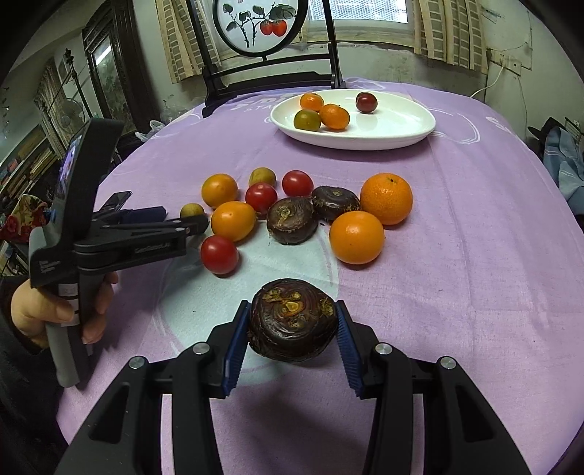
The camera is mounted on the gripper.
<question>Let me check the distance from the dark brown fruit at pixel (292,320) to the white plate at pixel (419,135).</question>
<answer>250 mm.</answer>
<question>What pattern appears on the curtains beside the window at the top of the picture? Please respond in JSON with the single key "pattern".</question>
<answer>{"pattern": "checked"}</answer>
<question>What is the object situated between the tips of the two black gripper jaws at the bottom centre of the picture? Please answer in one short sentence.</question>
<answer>It is a round, dark brown, wrinkled object resembling a fruit.</answer>
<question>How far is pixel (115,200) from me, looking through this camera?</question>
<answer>299 mm.</answer>
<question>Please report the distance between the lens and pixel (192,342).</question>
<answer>141 mm.</answer>
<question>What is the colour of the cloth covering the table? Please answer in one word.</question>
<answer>Purple</answer>
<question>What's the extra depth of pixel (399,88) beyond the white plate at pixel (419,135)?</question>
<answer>184 mm.</answer>
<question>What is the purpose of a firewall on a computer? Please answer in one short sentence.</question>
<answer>A firewall monitors network traffic and blocks unauthorised connections.</answer>
